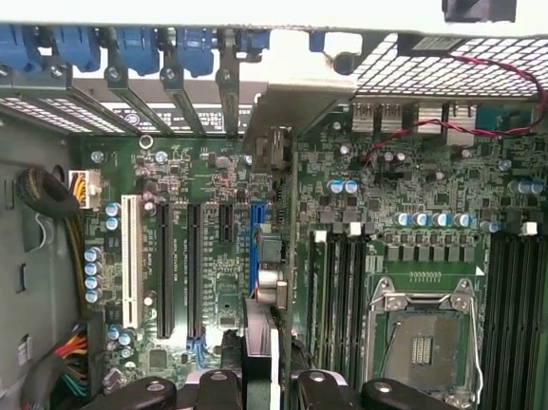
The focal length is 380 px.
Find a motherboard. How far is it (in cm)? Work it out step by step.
Position in the image: (397, 222)
Edge pixels: (86, 240), (490, 272)
Span in the image = sqrt((490 - 86)^2 + (272 - 240)^2) = 405 px
True span ≈ 27.7 cm
Distance from the camera = focal length * true span / span in the image = 380 * 27.7 / 405 = 26.0 cm
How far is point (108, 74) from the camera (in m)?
0.135
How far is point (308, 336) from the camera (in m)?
0.255
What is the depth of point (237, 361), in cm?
12.6
